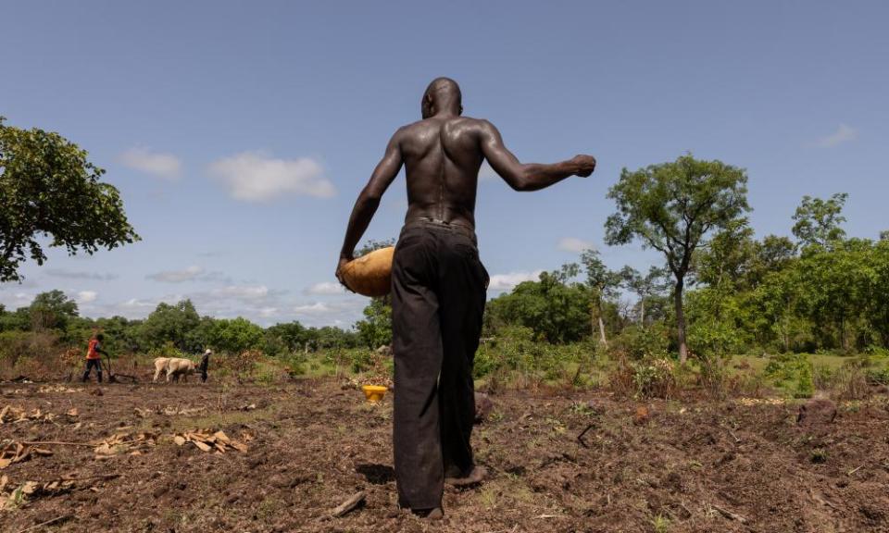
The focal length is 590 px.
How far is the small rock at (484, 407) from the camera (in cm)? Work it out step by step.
Edges: (480, 392), (480, 423)
True span ≈ 34.3 cm
Span in the image = 423 - 392 = 31 px
Distance from the camera = focal length · true span / span in the image = 590 · 34.3 / 31 = 652.8 cm
